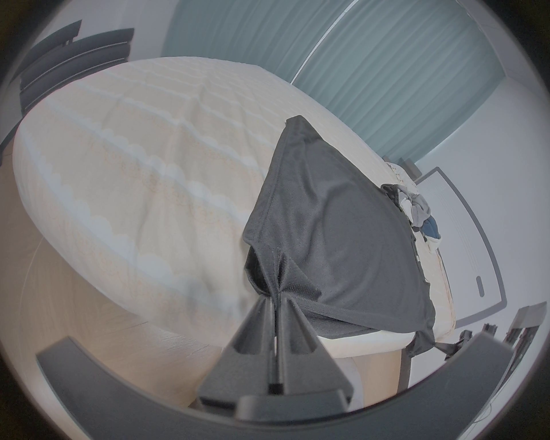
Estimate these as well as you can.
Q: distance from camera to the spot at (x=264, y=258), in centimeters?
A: 11.0 centimeters
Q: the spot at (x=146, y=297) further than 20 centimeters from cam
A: no
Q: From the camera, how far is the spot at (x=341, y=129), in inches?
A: 28.4 inches
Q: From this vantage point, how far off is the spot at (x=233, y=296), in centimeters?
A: 10.3 centimeters
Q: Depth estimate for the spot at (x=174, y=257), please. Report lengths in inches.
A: 3.7 inches
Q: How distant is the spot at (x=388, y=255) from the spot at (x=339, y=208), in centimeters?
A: 15.4 centimeters
